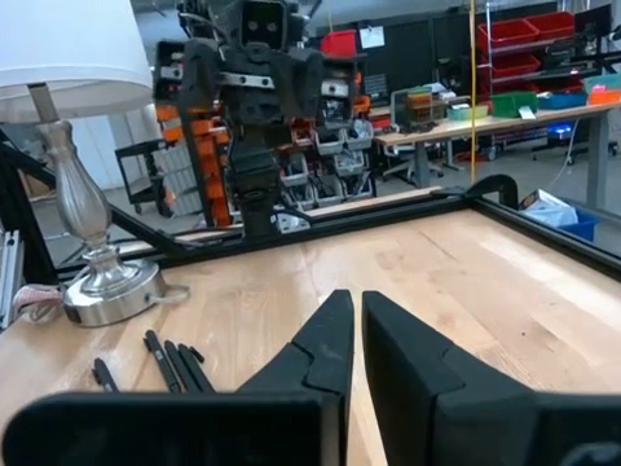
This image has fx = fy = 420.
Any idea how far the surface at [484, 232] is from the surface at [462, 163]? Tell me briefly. Just about 13.0 feet.
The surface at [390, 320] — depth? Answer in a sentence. Its depth is about 0.3 feet.
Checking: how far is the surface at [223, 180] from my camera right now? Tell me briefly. Close to 7.7 feet.
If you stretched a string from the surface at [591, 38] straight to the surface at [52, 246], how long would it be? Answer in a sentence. That's roughly 14.1 feet.
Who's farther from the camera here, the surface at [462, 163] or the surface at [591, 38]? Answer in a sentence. That's the surface at [462, 163].
